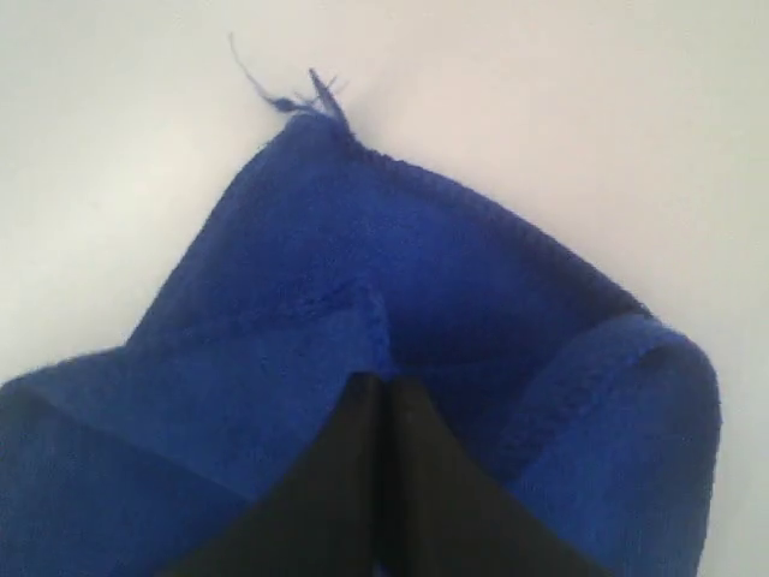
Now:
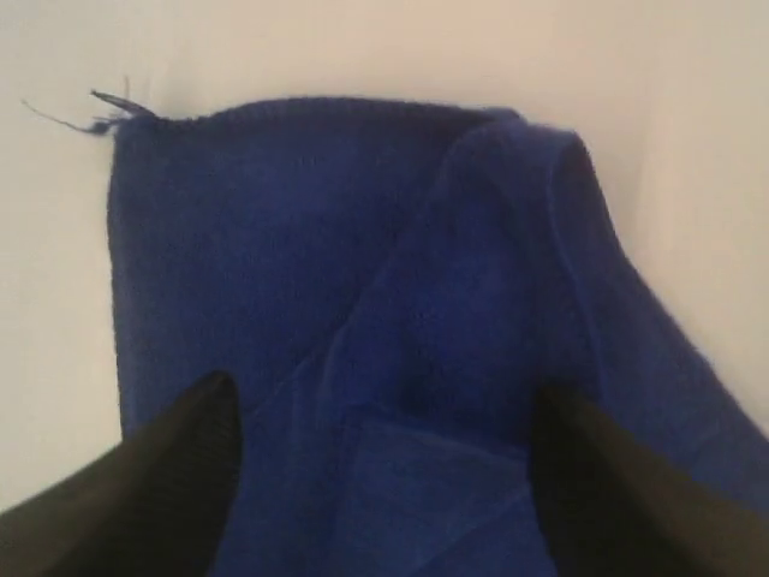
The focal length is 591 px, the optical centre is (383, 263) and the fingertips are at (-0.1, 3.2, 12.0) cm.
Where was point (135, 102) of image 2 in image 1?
[338, 105]
